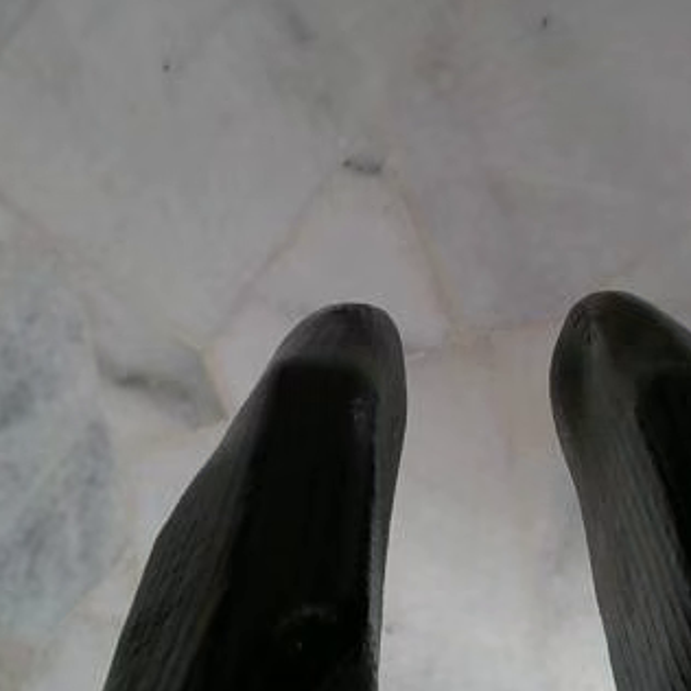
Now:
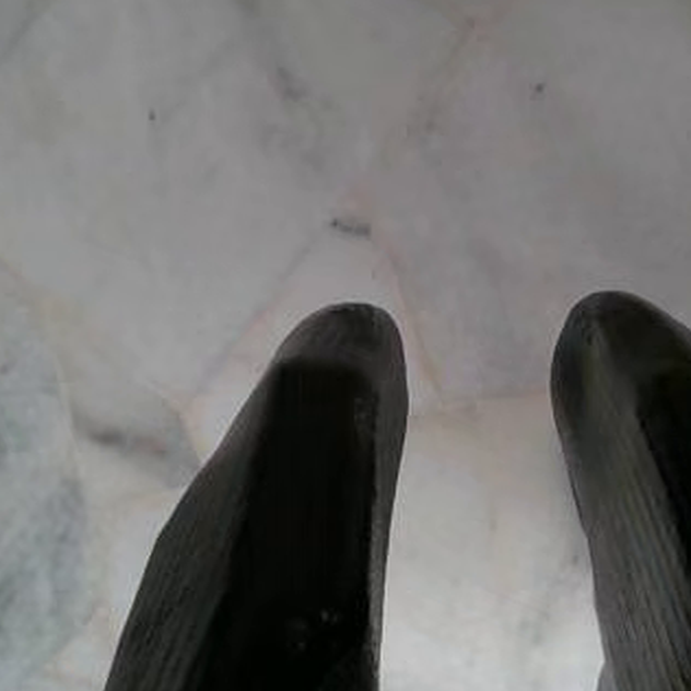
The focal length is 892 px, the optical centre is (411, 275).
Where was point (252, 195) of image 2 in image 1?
[266, 139]
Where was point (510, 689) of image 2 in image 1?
[532, 617]
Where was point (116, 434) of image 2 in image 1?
[140, 377]
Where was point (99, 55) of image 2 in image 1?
[115, 11]
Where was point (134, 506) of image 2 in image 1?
[158, 447]
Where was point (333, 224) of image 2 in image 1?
[345, 163]
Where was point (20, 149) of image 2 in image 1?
[42, 105]
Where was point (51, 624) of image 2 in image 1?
[81, 565]
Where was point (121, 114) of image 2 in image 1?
[137, 67]
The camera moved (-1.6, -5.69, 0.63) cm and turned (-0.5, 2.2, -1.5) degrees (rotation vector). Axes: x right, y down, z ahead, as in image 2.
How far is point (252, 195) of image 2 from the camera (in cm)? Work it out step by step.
In image 1: (266, 139)
Lens distortion: small
Corrected for the turn = (266, 139) rotated by (0.5, -2.2, 1.5) degrees = (234, 126)
Shift in y = 126 - 195 = -69 px
Pixels from centre = 126 - 275 = -149 px
Depth = (focal length · move down - pixels from centre · move ahead) / shift = (892 · (-5.69) - (-149) · 0.63) / (-69) = (-5075.48 - (-93.87)) / (-69) = -4981.61 / (-69) = 72.2 cm
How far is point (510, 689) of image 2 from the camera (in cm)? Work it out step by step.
In image 1: (532, 617)
Lens distortion: small
Corrected for the turn = (532, 617) rotated by (0.5, -2.2, 1.5) degrees = (488, 609)
Shift in y = 609 - 689 = -80 px
Pixels from centre = 609 - 275 = 334 px
Depth = (focal length · move down - pixels from centre · move ahead) / shift = (892 · (-5.69) - 334 · 0.63) / (-80) = (-5075.48 - 210.42) / (-80) = -5285.9 / (-80) = 66.1 cm
